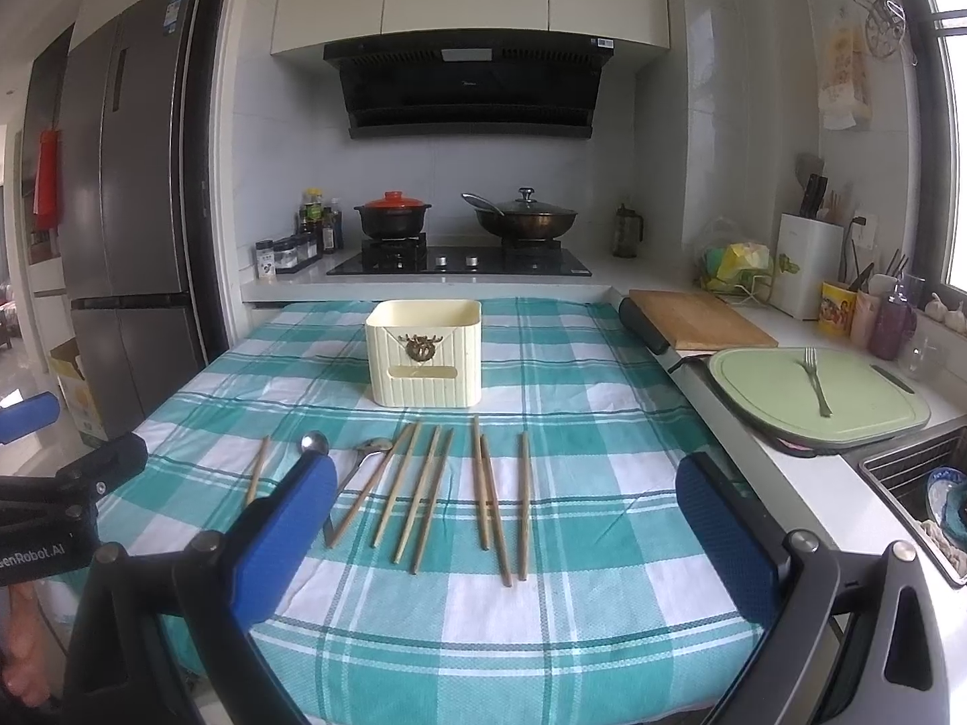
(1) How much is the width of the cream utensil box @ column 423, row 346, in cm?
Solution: Somewhere near 15.6 cm.
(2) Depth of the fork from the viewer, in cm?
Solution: Approximately 55.9 cm.
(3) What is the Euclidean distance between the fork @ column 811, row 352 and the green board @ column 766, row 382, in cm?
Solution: The distance is about 16.7 cm.
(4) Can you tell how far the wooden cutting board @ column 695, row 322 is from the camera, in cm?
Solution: The depth is 71.9 cm.
